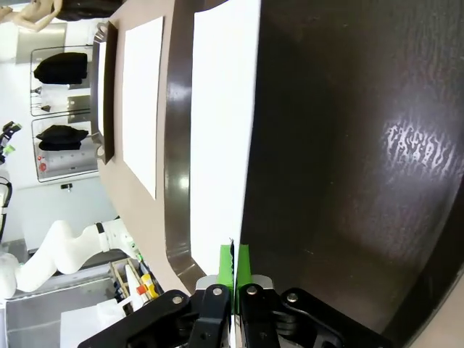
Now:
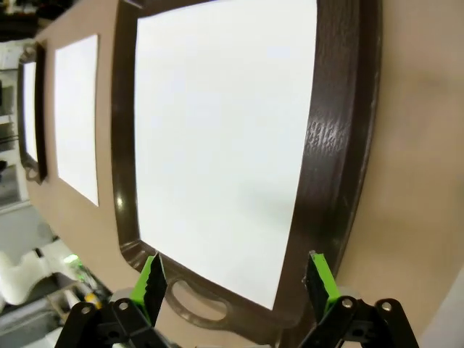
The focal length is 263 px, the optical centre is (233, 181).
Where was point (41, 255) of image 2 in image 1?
[102, 230]
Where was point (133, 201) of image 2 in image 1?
[185, 206]
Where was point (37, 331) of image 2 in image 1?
[94, 294]
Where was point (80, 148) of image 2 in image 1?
[143, 136]
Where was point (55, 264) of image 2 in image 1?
[115, 241]
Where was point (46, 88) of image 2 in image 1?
[117, 68]
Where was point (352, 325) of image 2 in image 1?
on the gripper
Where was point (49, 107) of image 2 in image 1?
[119, 88]
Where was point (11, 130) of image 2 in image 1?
[95, 103]
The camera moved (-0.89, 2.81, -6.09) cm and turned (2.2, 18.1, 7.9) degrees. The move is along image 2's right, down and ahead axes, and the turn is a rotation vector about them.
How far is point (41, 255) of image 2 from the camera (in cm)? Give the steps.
Same point in image 1: (102, 230)
Lens distortion: too large to triangulate
Depth by eye ≈ 74.8 cm
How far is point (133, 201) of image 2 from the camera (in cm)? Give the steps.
Same point in image 1: (185, 206)
Lens distortion: too large to triangulate
Depth by eye ≈ 34.0 cm
